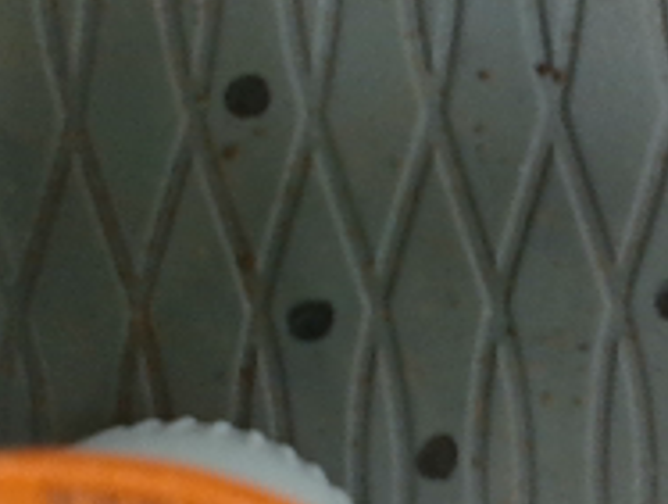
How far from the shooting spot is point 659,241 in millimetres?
90

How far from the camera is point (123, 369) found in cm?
9.0

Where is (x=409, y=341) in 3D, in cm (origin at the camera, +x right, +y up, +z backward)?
(0.6, -0.7, -9.1)

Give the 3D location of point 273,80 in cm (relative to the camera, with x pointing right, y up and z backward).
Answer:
(-0.5, 1.4, -8.9)

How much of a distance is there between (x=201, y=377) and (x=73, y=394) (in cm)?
1.1

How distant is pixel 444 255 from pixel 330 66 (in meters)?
0.02

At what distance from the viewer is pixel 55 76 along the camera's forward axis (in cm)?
8.9

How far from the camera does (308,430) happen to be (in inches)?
3.58

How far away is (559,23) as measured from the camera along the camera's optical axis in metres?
0.09

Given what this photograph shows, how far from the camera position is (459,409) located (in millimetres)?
91

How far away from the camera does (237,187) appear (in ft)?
0.29

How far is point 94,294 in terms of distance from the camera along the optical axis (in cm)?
9.0

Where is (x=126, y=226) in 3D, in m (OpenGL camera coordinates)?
(-0.017, 0.002, -0.090)

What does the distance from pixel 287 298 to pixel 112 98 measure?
0.071 feet

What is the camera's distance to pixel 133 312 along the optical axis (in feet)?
0.30
